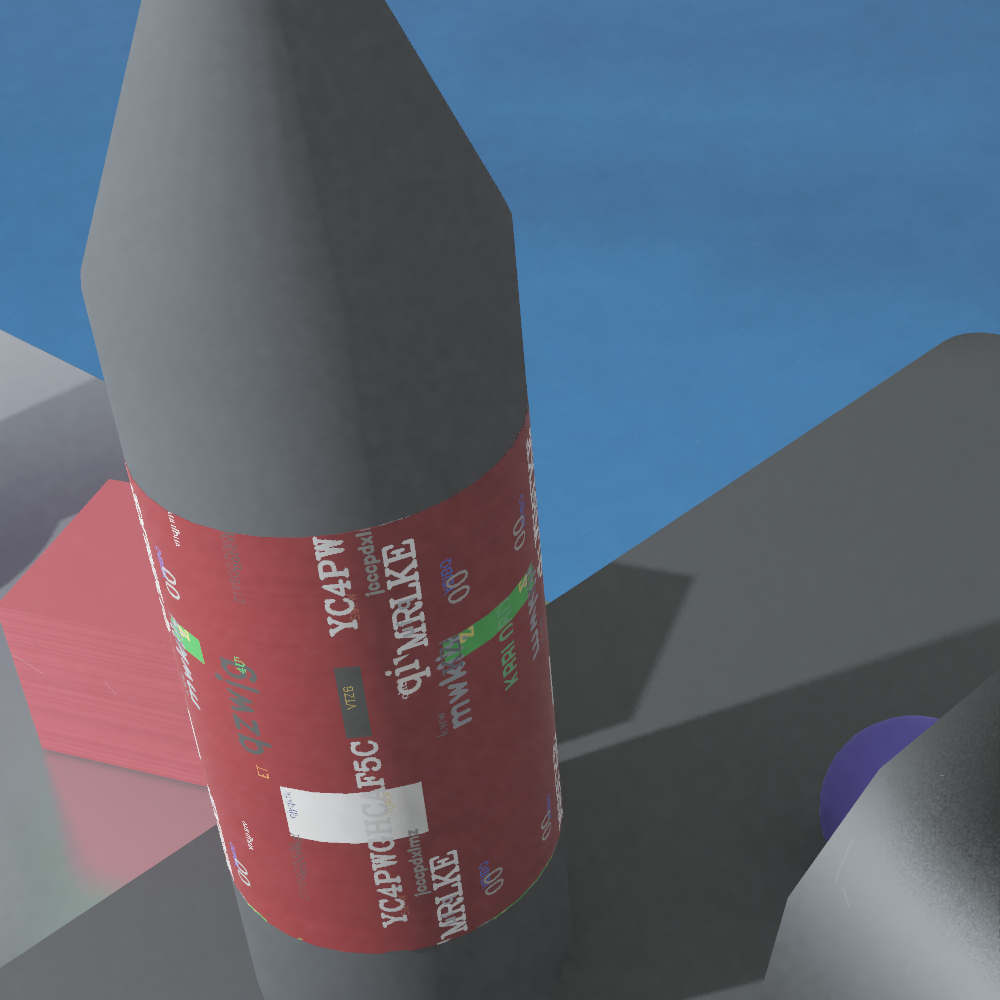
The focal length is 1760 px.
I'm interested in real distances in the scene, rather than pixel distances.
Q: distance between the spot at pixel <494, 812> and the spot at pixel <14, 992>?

0.14 m.

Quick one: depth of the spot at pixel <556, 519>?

1.60 m.

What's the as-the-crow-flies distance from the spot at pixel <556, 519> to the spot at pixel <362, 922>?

1.24 m.

